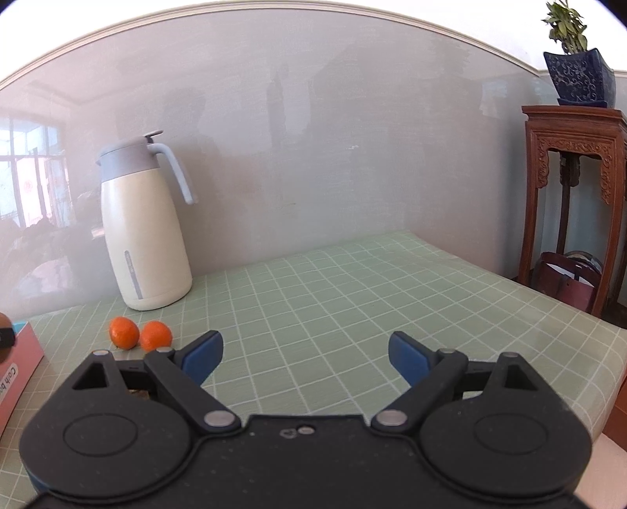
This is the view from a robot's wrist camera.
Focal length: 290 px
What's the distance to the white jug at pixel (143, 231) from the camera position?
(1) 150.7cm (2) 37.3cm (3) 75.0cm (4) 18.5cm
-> 2
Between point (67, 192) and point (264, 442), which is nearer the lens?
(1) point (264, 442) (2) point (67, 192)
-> 1
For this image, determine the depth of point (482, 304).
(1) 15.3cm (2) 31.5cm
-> 2
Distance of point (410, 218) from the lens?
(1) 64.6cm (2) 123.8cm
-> 1
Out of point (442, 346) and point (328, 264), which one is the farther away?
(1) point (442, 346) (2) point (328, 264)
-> 2
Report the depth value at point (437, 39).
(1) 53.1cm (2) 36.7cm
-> 1
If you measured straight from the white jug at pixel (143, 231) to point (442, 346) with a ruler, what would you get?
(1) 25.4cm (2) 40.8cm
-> 2
